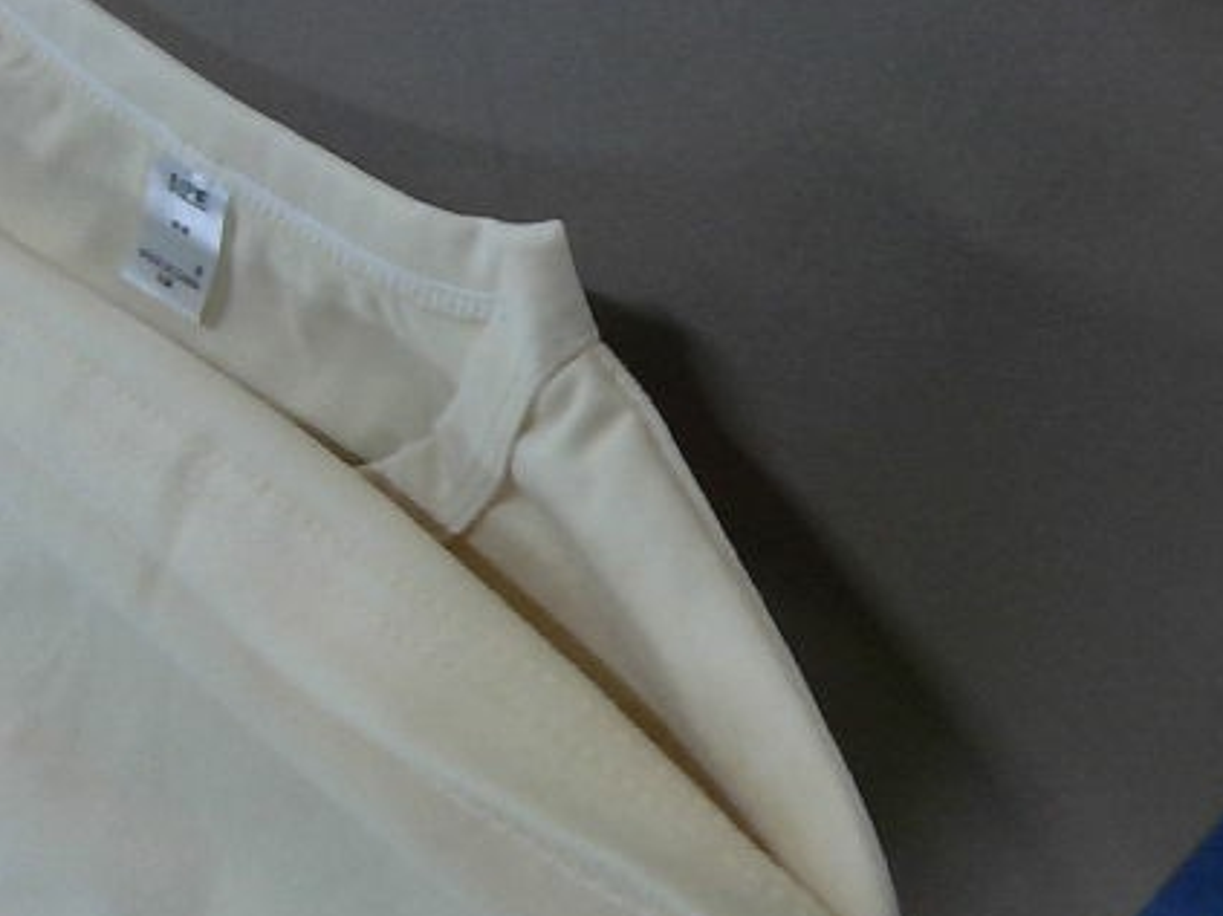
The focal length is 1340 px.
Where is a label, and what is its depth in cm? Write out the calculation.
Position in the image: (174, 258)
Edges: (161, 301), (197, 170)
Apparent size = √((197 - 161)² + (301 - 170)²) = 136 px
True size ≈ 2.5 cm
Depth = focal length · true size / apparent size = 1340 · 2.5 / 136 = 24.6 cm
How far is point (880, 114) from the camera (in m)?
0.209
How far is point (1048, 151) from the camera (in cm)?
20.1
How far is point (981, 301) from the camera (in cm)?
20.8
